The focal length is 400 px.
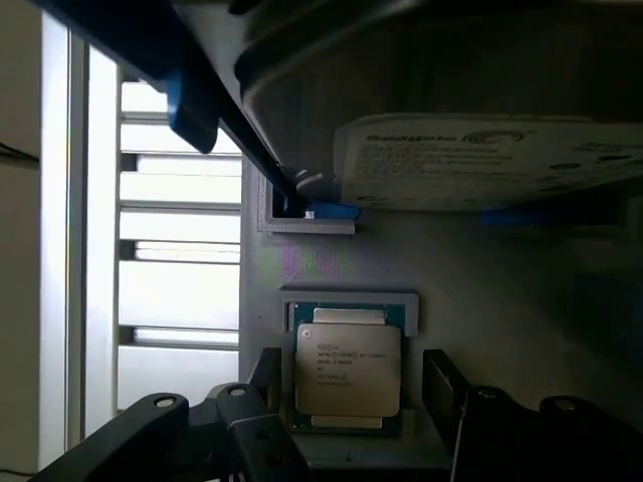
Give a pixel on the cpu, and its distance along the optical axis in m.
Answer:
(346, 372), 0.154 m

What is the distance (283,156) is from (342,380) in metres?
0.109

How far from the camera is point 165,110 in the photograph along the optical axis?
0.175 meters

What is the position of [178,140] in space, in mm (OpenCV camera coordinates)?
(-63, -47, 175)

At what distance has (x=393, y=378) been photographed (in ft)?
0.505

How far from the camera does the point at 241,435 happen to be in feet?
0.265

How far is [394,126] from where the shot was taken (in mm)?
52

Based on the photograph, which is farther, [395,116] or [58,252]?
[58,252]

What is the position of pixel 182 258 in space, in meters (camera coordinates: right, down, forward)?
(-0.063, 0.006, 0.179)

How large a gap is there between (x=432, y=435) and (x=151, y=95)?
0.193 metres

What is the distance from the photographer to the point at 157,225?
177 mm

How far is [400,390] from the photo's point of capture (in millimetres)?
158

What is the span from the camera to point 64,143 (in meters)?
0.174

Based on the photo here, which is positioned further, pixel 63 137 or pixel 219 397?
pixel 63 137

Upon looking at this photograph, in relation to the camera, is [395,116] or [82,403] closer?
[395,116]

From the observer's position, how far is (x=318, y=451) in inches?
6.57

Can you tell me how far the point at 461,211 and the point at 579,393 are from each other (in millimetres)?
94
